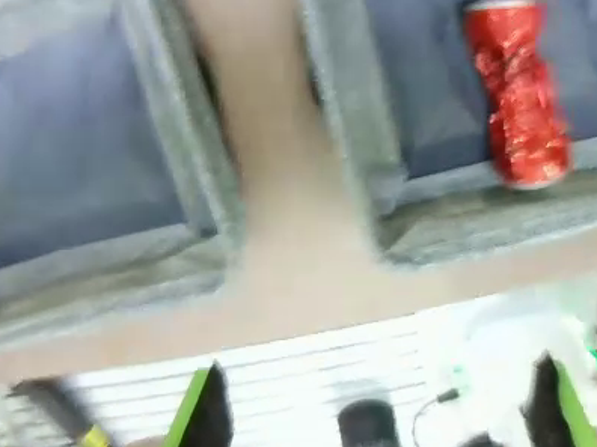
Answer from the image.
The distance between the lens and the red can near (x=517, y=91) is 31.6 cm.
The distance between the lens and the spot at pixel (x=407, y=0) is 33.0 cm.
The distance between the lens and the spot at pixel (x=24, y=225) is 39.7 cm.
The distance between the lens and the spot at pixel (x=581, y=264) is 43.6 cm.
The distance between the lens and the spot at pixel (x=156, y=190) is 38.7 cm.
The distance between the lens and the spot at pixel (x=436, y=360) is 65.5 cm.
